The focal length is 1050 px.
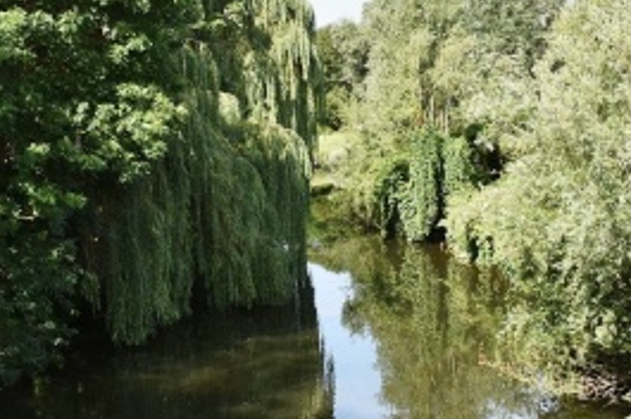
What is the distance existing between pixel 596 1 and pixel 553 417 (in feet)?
21.4

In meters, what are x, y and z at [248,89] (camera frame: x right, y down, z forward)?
(-1.50, -2.70, 23.30)

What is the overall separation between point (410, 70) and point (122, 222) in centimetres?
1387

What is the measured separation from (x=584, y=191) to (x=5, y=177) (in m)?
9.31

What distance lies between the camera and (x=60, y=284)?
16634 mm

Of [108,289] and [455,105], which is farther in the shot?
[455,105]

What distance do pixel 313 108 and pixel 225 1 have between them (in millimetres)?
3573

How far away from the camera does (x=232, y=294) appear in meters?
21.1

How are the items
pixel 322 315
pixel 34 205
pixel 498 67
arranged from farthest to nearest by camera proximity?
1. pixel 498 67
2. pixel 322 315
3. pixel 34 205

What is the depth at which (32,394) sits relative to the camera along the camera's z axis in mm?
17615

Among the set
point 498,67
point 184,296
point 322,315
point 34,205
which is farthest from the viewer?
point 498,67

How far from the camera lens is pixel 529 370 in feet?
56.2

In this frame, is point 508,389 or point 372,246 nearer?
point 508,389

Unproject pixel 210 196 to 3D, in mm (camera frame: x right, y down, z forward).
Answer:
(-2012, -258, 20069)

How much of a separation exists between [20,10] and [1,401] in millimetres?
6346

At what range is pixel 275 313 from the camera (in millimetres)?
23016

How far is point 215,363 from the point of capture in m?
19.6

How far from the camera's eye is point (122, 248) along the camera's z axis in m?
18.4

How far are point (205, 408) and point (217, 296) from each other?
409cm

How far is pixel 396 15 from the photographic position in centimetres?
3190

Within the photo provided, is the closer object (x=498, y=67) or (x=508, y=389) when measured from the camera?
(x=508, y=389)

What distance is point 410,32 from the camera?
31.0 metres

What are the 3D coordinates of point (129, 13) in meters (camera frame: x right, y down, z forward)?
(-3.09, -3.26, 17.07)
